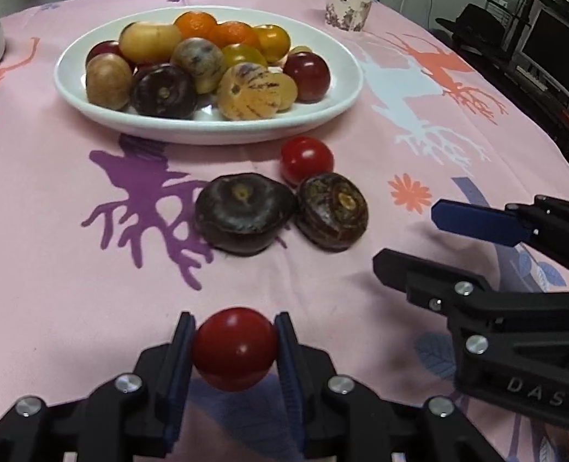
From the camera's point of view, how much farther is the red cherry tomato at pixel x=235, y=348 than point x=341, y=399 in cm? The red cherry tomato at pixel x=235, y=348 is farther from the camera than point x=341, y=399 by 2.9 centimetres.
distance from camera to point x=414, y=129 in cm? Point x=414, y=129 is at a depth of 27.6 centimetres.
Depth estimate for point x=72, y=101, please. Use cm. The depth of point x=72, y=101 is 16.7 centimetres.
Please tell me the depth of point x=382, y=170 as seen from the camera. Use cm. From the look of it, point x=382, y=170 is 23.0 centimetres from the camera.
